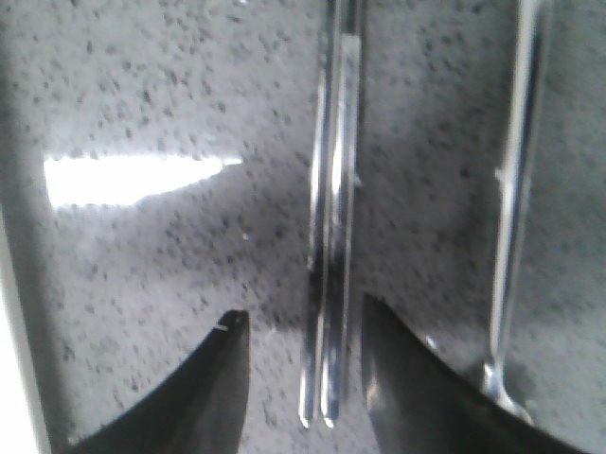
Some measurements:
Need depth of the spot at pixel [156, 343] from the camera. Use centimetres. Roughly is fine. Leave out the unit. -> 15
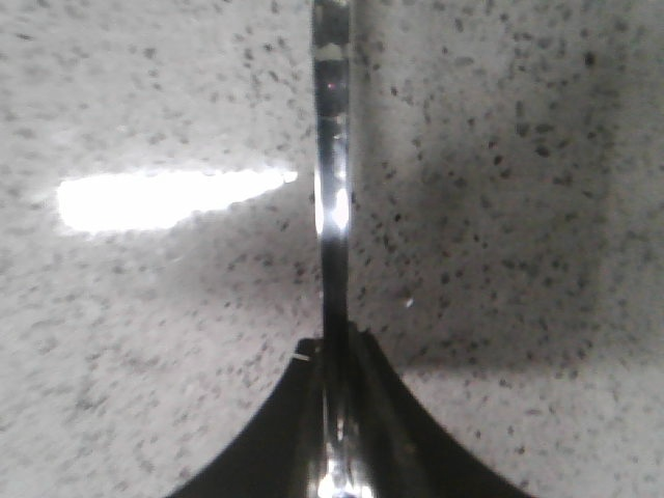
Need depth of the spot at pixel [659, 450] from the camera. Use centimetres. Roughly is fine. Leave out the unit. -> 14
